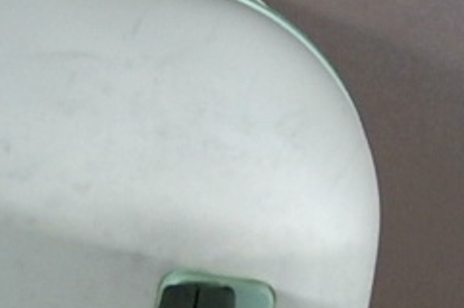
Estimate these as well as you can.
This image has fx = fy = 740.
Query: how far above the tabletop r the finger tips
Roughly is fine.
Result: ~19 centimetres.
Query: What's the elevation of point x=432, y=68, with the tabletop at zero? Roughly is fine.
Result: ~0 centimetres.
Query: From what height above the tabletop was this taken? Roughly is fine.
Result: ~34 centimetres.
